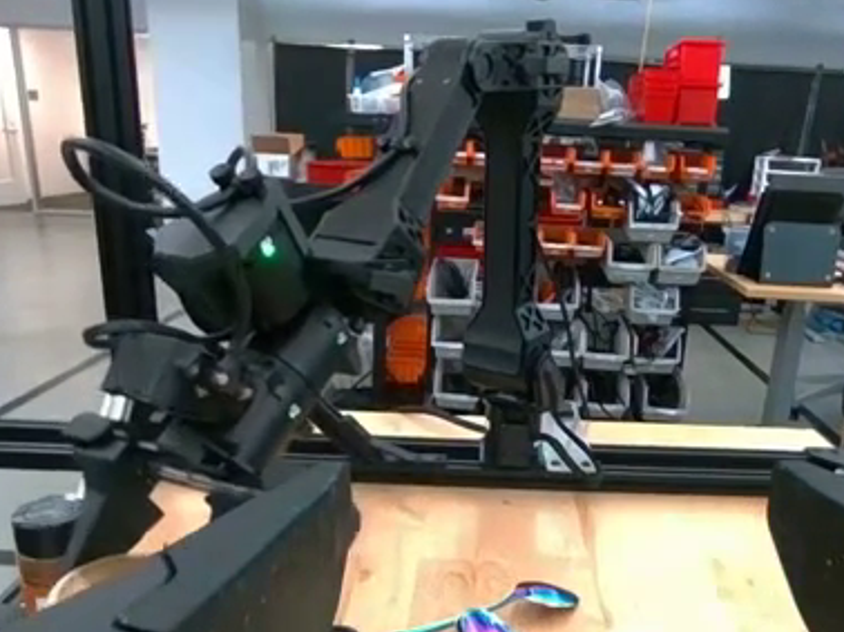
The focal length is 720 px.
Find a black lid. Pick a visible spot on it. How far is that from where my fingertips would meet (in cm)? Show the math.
Where the fingertips would meet: at (558, 488), depth: about 10.9 cm
Black lid: at (45, 519), depth: about 42.6 cm
Ahead = object depth - fingertip depth = 42.6 - 10.9 = 31.7 cm
Right of the fingertips: about -27.4 cm
Down from the fingertips: about 7.3 cm
Straight-line distance = sqrt(ahead^2 + right^2 + down^2) = sqrt(31.7^2 + (-27.4)^2 + 7.3^2) = 42.5 cm
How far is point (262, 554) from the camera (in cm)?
7.5
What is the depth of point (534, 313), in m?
0.684
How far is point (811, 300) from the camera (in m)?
2.149
